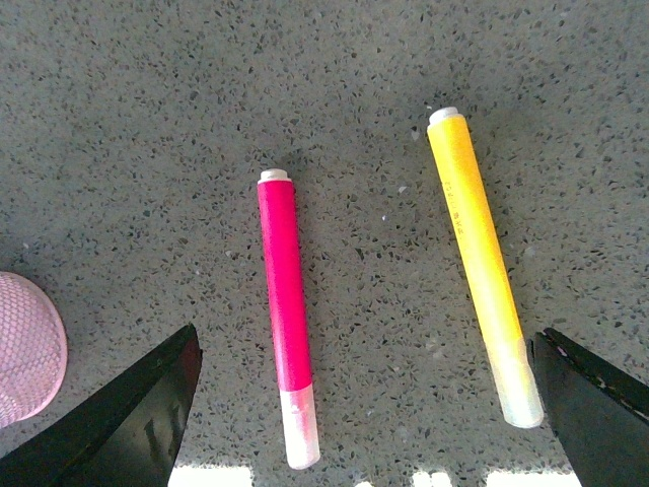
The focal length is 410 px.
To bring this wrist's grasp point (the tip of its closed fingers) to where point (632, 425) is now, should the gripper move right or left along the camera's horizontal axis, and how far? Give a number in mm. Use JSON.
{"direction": "right", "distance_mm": 45}

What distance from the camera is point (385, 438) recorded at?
0.18 meters

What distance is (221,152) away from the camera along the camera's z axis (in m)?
0.19

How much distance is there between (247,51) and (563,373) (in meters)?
0.18

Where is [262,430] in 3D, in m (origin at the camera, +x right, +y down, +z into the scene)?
(-0.029, 0.085, 0.188)

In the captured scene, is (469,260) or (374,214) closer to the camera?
(469,260)

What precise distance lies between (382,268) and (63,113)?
0.18 m

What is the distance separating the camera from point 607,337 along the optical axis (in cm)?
15.6

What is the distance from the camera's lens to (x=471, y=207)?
150 millimetres

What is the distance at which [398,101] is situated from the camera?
171 mm

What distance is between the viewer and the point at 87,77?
7.97 inches

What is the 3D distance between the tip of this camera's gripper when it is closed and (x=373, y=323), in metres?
0.08

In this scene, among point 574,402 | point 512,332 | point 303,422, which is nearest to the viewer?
point 574,402

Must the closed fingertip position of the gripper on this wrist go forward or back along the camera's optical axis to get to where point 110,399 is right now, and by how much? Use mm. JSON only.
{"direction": "back", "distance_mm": 29}

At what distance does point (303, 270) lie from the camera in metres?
0.18

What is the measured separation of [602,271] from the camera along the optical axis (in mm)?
156

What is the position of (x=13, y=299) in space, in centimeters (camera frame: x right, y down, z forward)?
(-15.6, 2.6, 20.0)

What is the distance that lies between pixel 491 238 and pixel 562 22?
0.298 ft

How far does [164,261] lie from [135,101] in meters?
0.08

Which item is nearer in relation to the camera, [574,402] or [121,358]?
[574,402]

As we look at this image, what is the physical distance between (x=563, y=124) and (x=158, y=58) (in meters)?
0.18

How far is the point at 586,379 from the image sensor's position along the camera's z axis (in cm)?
7.8

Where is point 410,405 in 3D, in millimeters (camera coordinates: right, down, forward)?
(37, 67, 173)

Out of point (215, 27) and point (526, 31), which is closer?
point (526, 31)

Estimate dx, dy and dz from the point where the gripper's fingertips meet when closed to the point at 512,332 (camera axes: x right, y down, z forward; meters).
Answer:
(0.062, 0.009, 0.049)

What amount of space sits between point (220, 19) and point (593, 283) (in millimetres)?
198

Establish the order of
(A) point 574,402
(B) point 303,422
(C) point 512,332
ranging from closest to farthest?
(A) point 574,402 < (C) point 512,332 < (B) point 303,422
